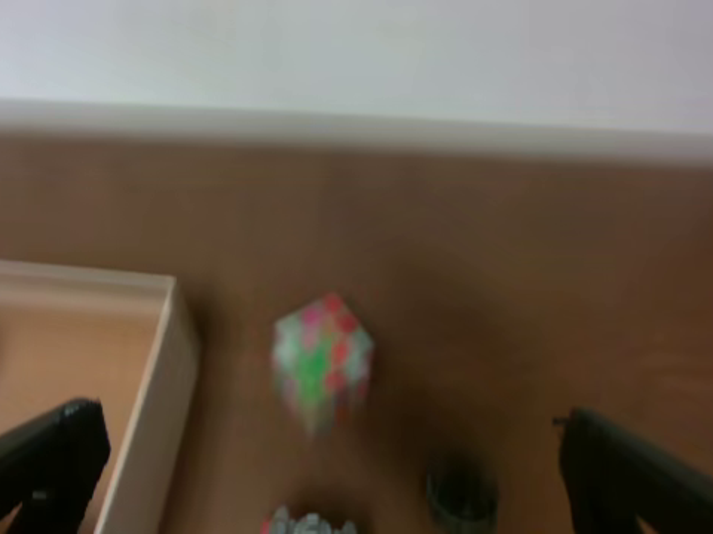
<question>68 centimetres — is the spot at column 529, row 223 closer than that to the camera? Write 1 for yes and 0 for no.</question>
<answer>1</answer>
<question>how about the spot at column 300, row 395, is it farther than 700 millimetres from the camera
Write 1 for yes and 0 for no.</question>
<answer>0</answer>
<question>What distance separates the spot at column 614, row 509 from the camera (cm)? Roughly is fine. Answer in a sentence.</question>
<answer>Looking through the camera, the spot at column 614, row 509 is about 8 centimetres away.</answer>
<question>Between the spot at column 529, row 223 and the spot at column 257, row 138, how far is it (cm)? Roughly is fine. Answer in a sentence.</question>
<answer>The distance of the spot at column 257, row 138 from the spot at column 529, row 223 is about 32 centimetres.</answer>
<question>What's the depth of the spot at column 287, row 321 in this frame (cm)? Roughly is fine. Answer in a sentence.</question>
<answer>Measured from the camera, the spot at column 287, row 321 is 36 centimetres away.</answer>
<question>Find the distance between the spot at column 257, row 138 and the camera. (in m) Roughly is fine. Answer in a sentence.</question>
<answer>The spot at column 257, row 138 is at a depth of 0.56 metres.</answer>
